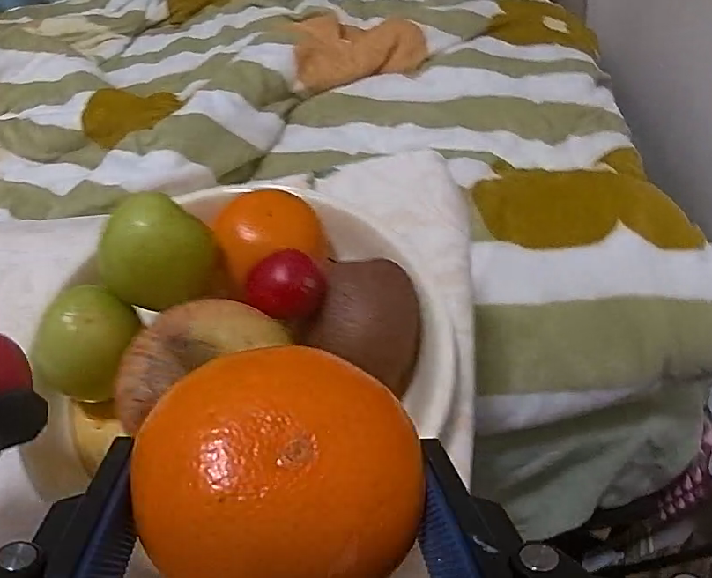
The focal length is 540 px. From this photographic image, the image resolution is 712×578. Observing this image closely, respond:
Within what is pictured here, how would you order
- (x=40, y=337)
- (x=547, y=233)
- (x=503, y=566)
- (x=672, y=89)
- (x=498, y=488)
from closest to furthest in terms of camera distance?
(x=503, y=566) < (x=40, y=337) < (x=547, y=233) < (x=498, y=488) < (x=672, y=89)

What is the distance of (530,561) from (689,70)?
2.985ft

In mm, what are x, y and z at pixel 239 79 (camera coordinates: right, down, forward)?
(-149, -282, 676)

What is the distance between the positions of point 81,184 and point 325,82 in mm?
377

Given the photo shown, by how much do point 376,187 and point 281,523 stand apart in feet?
0.872

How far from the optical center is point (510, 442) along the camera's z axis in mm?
470

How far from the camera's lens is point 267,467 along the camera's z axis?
0.085m

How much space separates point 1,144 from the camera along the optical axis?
26.52 inches

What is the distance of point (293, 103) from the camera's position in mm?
730

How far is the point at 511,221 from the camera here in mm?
468

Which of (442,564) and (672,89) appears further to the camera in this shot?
(672,89)

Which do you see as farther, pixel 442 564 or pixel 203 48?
pixel 203 48

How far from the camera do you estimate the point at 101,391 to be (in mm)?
218

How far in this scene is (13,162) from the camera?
675mm

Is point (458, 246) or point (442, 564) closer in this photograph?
point (442, 564)

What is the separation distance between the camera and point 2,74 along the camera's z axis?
0.782 meters

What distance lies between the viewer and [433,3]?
892mm

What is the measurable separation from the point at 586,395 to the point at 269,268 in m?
0.319

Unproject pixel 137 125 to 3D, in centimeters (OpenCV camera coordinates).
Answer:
(-28.7, -22.5, 66.5)

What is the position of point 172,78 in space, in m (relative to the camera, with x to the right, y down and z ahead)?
(-0.287, -0.345, 0.795)

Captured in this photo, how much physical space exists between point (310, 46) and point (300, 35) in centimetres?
3.2

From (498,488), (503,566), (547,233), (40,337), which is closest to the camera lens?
(503,566)

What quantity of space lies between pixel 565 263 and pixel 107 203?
457mm
